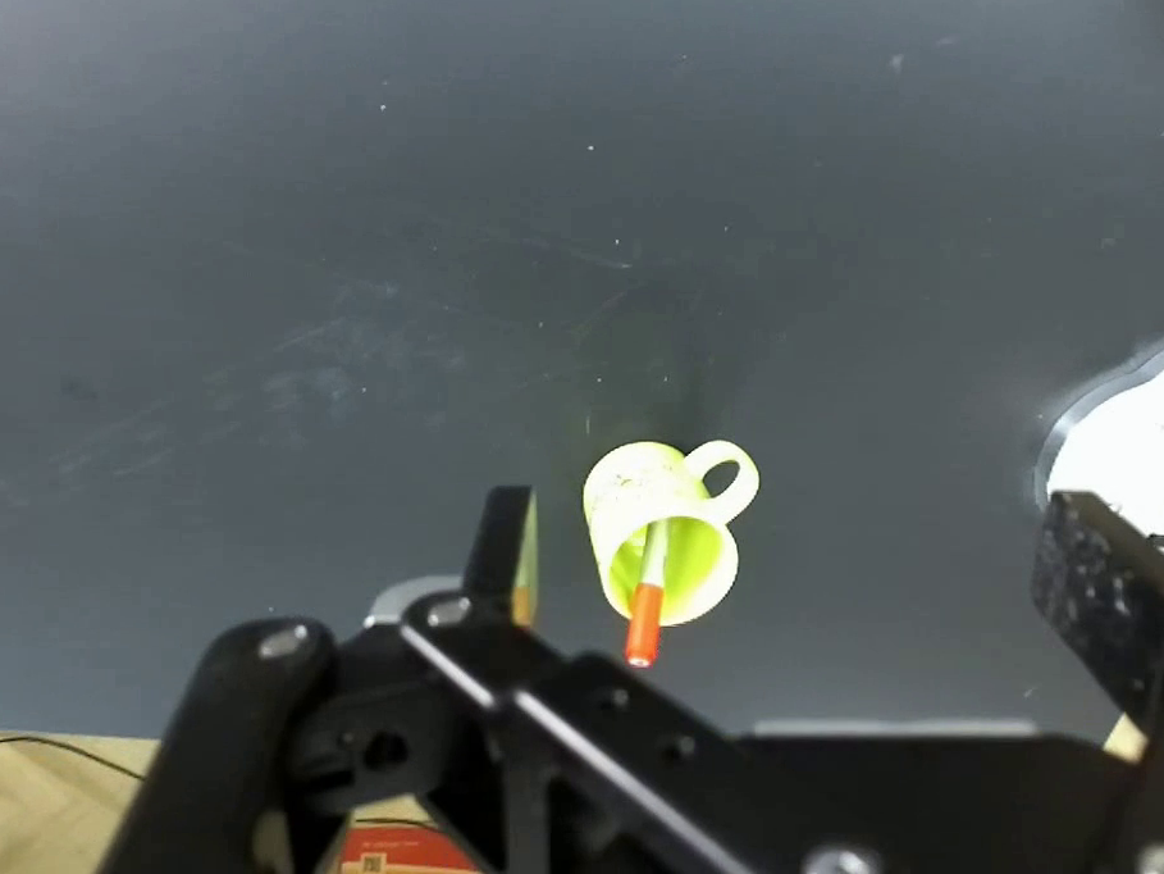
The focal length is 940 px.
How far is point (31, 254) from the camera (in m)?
0.532
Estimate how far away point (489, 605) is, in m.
0.119
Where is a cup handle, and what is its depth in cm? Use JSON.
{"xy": [717, 453], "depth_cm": 62.6}
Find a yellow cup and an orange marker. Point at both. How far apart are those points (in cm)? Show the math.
Yellow cup: at (643, 487), depth ≈ 59.9 cm
Orange marker: at (648, 593), depth ≈ 58.8 cm
Offset across the image ≈ 6.6 cm
Depth offset = 59.9 − 58.8 = 1.1 cm
Distance = √(offset across the image² + depth offset²) = √(6.6² + 1.1²) = 6.7 cm
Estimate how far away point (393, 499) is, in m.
0.638
